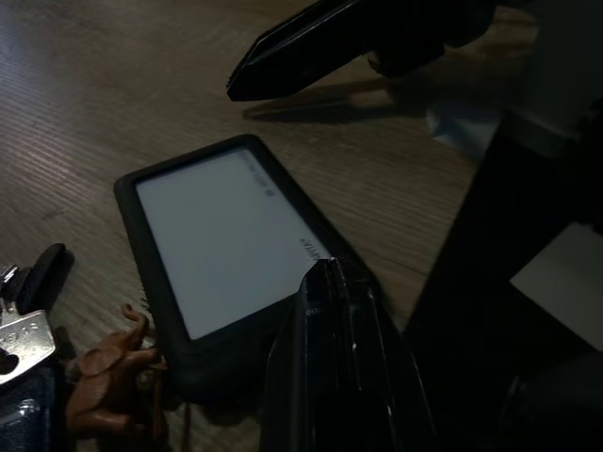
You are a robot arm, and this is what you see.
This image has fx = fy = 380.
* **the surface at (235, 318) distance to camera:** 11.8 centimetres
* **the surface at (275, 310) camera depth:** 11.9 centimetres
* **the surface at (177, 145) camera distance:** 18.4 centimetres
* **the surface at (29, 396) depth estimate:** 11.0 centimetres
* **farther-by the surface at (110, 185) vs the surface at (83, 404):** 7.0 centimetres
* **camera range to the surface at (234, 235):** 14.1 centimetres
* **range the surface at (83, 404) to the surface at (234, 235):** 7.0 centimetres
